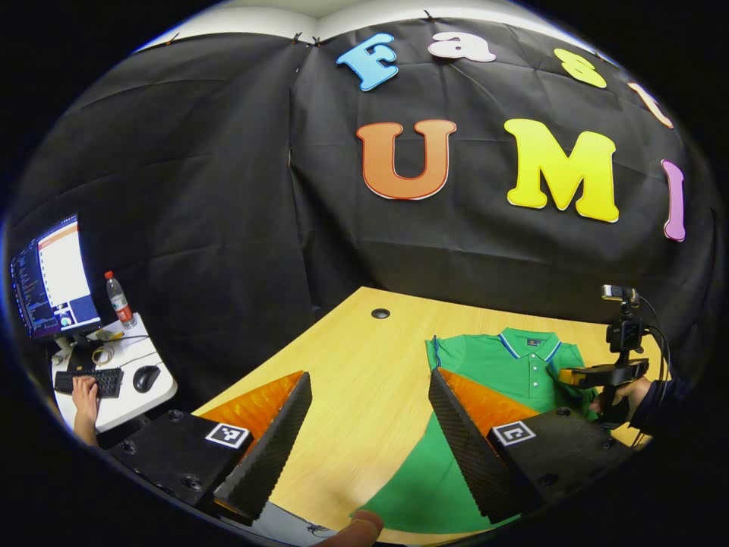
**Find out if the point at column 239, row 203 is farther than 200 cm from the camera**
No.

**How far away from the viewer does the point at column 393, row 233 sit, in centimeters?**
72.7 cm.

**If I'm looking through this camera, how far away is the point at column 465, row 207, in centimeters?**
60.9 cm.

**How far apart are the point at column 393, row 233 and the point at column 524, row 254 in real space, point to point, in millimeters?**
393 mm.

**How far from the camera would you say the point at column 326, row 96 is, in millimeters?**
628 mm.

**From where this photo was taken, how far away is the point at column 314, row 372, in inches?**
17.4 in.

